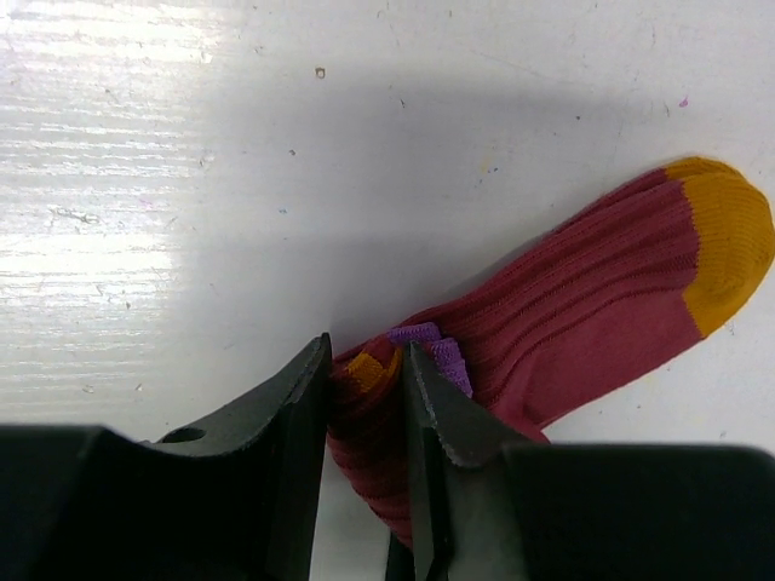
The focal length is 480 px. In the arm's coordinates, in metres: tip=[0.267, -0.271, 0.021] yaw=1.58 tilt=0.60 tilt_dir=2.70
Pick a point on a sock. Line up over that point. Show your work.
Sock: at (647, 271)
Where the gripper would land: (366, 349)
Error right in the picture ≈ 0.102 m
Error up in the picture ≈ 0.018 m
Picture right, in the arm's axes = (cos(yaw), sin(yaw)) = (cos(1.58), sin(1.58)) = (-0.009, 1.000)
Picture up, in the arm's axes = (-sin(yaw), cos(yaw)) = (-1.000, -0.009)
Move = error right × picture right + error up × picture up = 0.102 × (-0.009, 1.000) + 0.018 × (-1.000, -0.009) = (-0.019, 0.102) m
Target = tip + move = (0.267, -0.271) + (-0.019, 0.102) = (0.248, -0.169) m
Distance to move = √((-0.019)² + 0.102²) = 0.104 m
Lined up before moving (within 0.02 m)? 0.104 ≥ 0.02, so no
